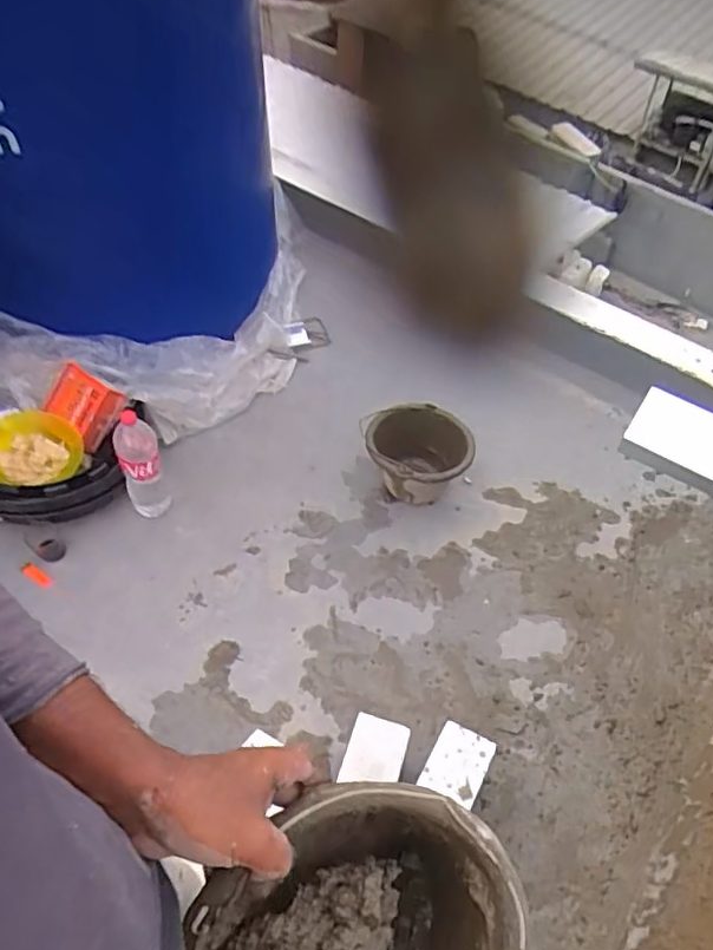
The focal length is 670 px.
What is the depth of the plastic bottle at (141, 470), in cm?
149.2
